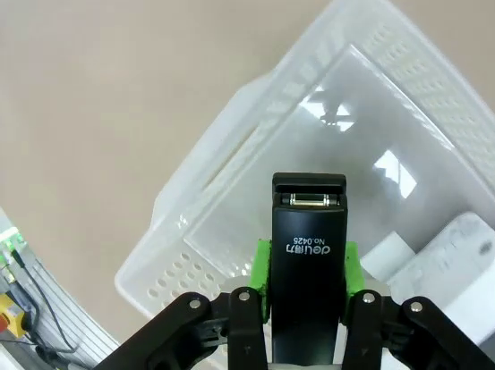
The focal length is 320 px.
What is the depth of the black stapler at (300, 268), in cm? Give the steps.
Physical span ≈ 2.8 cm
Opposite edges: (269, 268), (344, 270)
Apparent span = √((344 − 269)² + (270 − 268)²) = 75 px
Depth = focal length × physical span ÷ apparent span = 320 × 2.8 ÷ 75 = 11.9 cm
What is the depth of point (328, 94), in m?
0.209
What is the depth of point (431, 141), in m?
0.207
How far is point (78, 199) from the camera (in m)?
0.254
